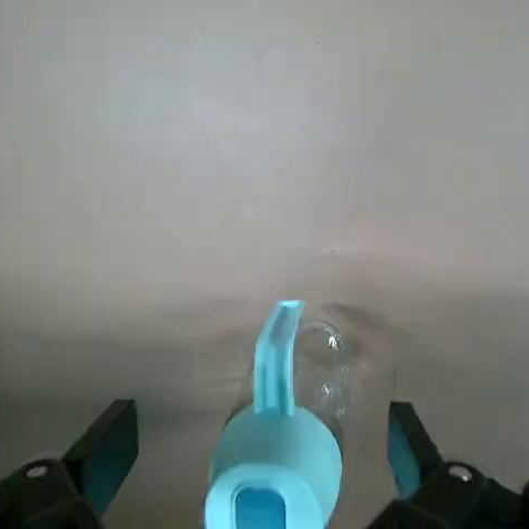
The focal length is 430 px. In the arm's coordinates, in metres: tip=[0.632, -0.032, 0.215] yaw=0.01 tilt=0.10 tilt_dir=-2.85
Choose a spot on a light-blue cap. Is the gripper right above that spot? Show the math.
Light-blue cap: at (278, 462)
Spot straight below the gripper: (306, 290)
Offset right in the picture ≈ 0.001 m
Offset up in the picture ≈ -0.039 m
Picture right, in the arm's axes = (cos(yaw), sin(yaw)) = (cos(0.01), sin(0.01)) = (1.000, 0.010)
Picture up, in the arm's axes = (-sin(yaw), cos(yaw)) = (-0.010, 1.000)
Move = offset right × picture right + offset up × picture up = 0.001 × (1.000, 0.010) + (-0.039) × (-0.010, 1.000) = (0.001, -0.039) m
Target = tip + move = (0.632, -0.032) + (0.001, -0.039) = (0.633, -0.071) m
Distance to move = √(0.001² + (-0.039)²) = 0.039 m
Lined up (within 0.02 m)? 0.039 ≥ 0.02, so no
